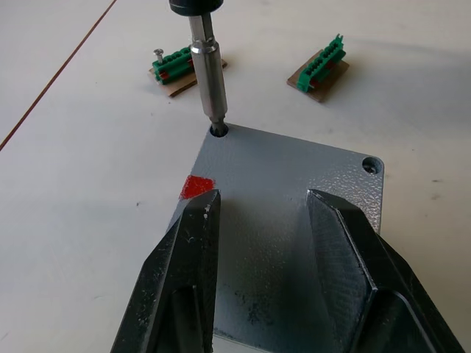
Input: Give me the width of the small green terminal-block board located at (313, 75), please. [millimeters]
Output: 14 millimeters
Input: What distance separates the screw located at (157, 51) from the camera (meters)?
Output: 0.185 meters
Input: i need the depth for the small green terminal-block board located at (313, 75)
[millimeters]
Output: 189 millimeters
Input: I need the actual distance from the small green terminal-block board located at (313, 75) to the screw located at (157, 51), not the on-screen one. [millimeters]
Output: 102 millimeters
